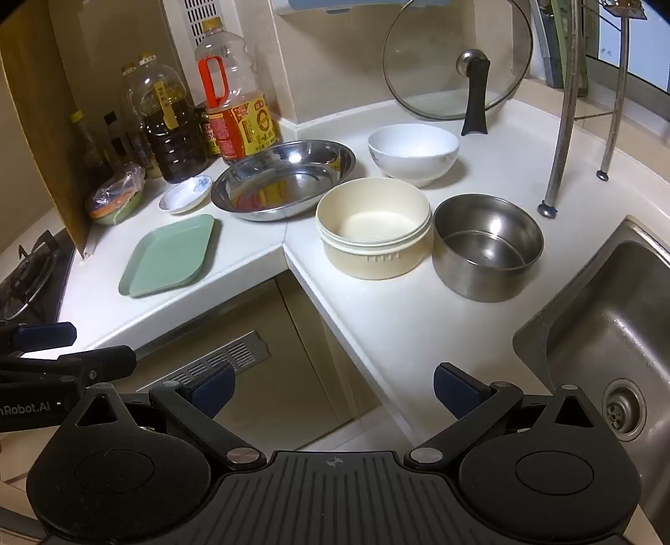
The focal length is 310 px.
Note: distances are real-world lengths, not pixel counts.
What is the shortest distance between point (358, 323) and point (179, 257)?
261mm

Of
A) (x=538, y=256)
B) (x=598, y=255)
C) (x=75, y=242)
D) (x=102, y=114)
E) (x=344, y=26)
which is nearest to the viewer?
(x=538, y=256)

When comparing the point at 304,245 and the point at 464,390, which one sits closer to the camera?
the point at 464,390

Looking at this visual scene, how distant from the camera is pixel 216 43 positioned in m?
0.382

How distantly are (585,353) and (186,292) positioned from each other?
1.973 feet

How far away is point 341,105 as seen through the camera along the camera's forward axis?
1.646 feet

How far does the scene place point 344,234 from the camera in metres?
0.359

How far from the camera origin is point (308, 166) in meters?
0.463

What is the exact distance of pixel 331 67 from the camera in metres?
0.443

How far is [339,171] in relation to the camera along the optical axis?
1.376ft

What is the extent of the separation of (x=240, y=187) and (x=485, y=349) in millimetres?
401

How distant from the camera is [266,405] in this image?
628 mm

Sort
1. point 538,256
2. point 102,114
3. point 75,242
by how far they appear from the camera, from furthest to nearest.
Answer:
1. point 102,114
2. point 75,242
3. point 538,256

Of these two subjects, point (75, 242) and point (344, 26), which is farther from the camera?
point (75, 242)

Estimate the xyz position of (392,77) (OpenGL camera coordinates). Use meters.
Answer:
(0.117, 0.409, -0.497)

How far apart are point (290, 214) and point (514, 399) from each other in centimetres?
35.1

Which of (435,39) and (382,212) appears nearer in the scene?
(382,212)

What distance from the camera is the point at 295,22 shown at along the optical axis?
1.184 feet

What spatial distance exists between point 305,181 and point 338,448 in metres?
0.859

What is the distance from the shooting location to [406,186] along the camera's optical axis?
0.326m

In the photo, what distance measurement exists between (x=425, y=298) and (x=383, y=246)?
0.064 meters

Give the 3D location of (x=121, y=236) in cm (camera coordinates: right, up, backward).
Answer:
(-38.7, 9.9, -47.7)

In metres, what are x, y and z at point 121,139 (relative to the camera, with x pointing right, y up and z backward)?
(-0.493, 0.352, -0.553)
